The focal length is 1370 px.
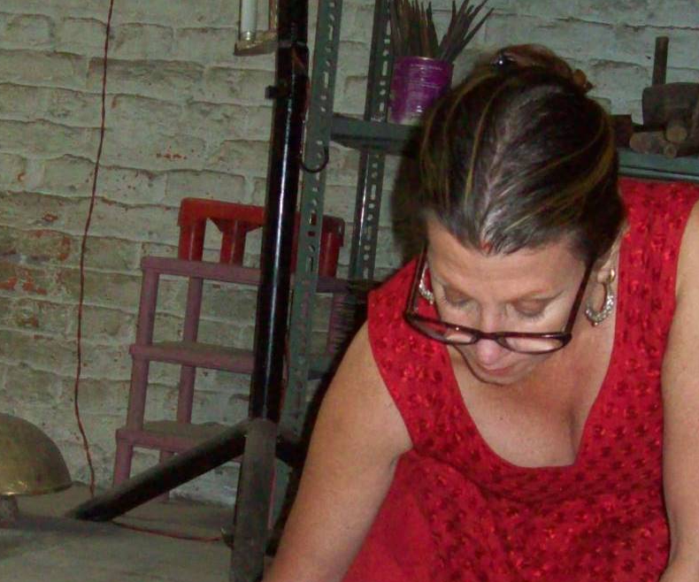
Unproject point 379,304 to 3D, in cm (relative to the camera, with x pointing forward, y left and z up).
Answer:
(170, -4, -2)

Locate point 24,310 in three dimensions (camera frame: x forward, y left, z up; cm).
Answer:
(417, 98, -6)

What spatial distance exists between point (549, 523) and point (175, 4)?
263 cm

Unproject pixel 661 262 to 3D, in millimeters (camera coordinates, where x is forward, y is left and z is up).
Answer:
(1525, -350, 32)

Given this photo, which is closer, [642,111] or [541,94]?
[541,94]

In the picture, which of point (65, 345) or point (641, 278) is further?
point (65, 345)

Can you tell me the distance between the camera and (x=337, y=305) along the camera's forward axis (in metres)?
3.36

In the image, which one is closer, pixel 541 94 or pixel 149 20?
pixel 541 94

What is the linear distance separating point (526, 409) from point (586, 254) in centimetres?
34

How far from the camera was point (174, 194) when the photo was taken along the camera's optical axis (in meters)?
4.06

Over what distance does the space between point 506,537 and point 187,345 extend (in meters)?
2.01

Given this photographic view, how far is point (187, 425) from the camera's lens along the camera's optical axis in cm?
375

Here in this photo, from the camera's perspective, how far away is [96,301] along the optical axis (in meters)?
4.11

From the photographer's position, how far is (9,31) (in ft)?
13.8

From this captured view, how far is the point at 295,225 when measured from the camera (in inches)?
121

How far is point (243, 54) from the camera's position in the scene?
12.8ft

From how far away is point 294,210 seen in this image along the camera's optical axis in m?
3.00

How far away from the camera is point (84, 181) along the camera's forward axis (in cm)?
413

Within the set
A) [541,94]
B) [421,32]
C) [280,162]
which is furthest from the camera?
[421,32]

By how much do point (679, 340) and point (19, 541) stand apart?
1.84 metres

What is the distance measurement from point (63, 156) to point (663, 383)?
292 centimetres

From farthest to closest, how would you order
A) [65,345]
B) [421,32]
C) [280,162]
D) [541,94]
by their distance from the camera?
[65,345] > [421,32] > [280,162] > [541,94]

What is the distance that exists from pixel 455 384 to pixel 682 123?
67.8 inches
